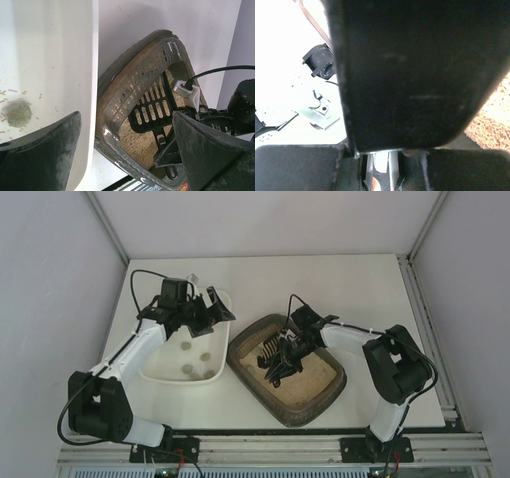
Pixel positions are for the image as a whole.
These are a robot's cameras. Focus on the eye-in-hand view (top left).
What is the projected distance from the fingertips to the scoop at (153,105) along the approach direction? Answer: 0.102m
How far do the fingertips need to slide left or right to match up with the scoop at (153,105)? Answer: 0.052m to the right
